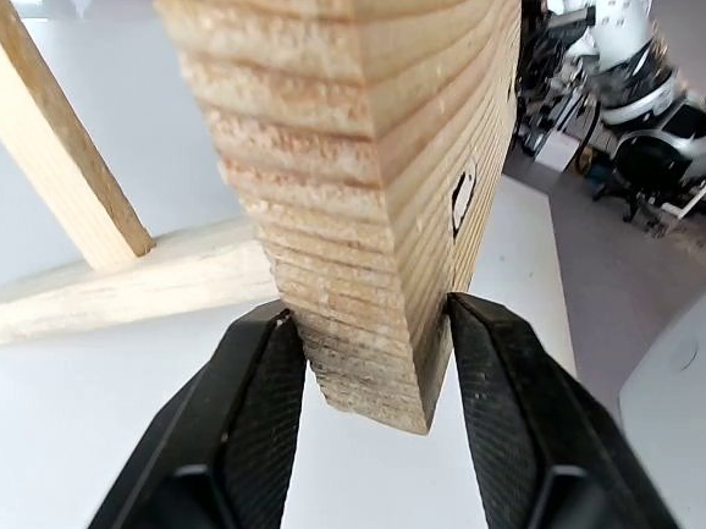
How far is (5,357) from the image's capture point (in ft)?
0.63

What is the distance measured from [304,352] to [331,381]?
0.041ft

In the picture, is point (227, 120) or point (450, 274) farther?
point (450, 274)

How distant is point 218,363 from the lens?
67 mm

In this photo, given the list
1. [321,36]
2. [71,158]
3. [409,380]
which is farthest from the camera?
[71,158]

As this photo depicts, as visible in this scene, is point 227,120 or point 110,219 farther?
point 110,219

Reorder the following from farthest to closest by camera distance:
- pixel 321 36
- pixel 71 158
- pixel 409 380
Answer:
pixel 71 158 → pixel 409 380 → pixel 321 36

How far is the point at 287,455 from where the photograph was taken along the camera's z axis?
0.249 feet

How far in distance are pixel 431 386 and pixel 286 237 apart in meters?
0.06

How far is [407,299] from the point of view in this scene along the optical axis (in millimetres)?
73

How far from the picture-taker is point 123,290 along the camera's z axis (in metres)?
0.16

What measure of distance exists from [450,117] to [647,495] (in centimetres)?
7.7

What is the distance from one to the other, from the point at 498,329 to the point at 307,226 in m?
0.04

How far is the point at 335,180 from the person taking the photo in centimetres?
6.1

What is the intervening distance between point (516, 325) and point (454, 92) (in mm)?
56

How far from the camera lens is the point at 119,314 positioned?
0.16 m

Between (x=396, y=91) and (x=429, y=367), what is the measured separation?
0.206 ft

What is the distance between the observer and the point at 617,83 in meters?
0.35

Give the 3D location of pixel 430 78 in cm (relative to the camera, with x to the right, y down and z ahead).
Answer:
(1.5, -3.6, 7.3)

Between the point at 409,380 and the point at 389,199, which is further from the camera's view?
the point at 409,380

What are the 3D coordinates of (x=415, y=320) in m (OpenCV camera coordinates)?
(0.014, 0.012, 0.079)

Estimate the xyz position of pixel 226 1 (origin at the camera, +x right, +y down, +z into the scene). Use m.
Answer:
(-0.017, -0.036, 0.054)

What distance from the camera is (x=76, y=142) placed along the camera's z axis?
0.14 metres
